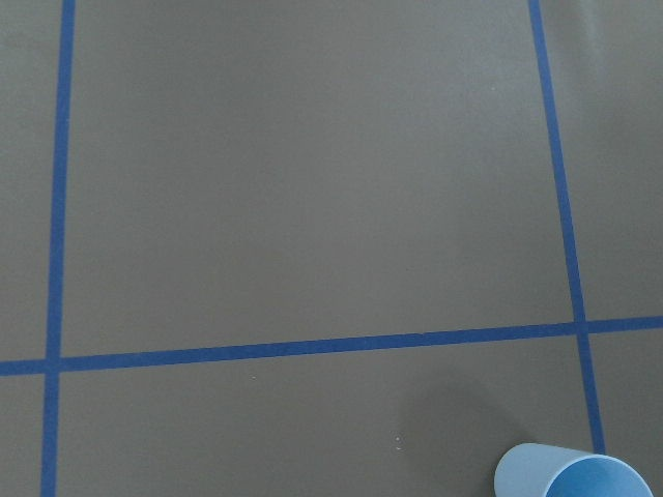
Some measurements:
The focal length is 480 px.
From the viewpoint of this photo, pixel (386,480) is 35.5 centimetres away.
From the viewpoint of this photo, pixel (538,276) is 39.2 centimetres away.
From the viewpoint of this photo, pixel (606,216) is 40.7 centimetres away.
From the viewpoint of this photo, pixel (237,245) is 37.1 centimetres away.
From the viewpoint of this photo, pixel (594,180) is 41.1 centimetres away.
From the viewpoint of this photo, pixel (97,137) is 37.3 centimetres away.
